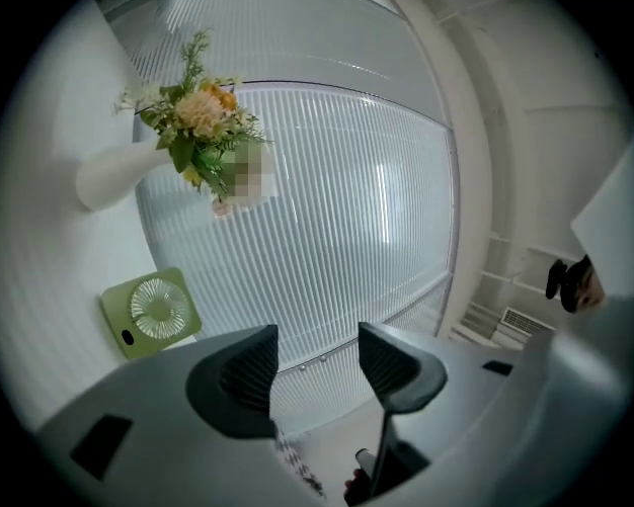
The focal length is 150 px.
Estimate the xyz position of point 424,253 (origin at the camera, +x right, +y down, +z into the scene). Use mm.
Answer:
(590, 0, 731)

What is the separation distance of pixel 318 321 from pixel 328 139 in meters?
0.67

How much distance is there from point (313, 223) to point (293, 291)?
0.796 feet

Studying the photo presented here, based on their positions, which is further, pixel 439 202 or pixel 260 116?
pixel 439 202

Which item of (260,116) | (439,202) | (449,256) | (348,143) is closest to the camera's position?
(260,116)

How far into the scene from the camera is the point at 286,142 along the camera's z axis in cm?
39.5

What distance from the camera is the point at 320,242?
0.51 metres

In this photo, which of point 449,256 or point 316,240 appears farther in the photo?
point 449,256

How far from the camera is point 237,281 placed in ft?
1.44

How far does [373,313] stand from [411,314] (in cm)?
35.9

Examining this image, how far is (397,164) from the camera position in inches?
21.58

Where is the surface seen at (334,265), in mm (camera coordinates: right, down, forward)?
(64, 44, 547)

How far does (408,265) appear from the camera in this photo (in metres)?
0.70

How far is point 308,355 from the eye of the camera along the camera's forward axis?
605 millimetres

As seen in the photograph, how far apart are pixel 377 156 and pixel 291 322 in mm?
714

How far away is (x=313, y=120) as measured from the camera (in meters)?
0.40

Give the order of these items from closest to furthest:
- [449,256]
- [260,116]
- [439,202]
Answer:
[260,116], [439,202], [449,256]

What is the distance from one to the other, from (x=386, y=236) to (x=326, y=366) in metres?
0.69

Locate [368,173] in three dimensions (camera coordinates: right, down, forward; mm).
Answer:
(188, -298, 511)

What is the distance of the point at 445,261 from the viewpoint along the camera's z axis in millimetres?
846

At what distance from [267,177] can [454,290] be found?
60.10 inches

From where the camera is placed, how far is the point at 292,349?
0.57m
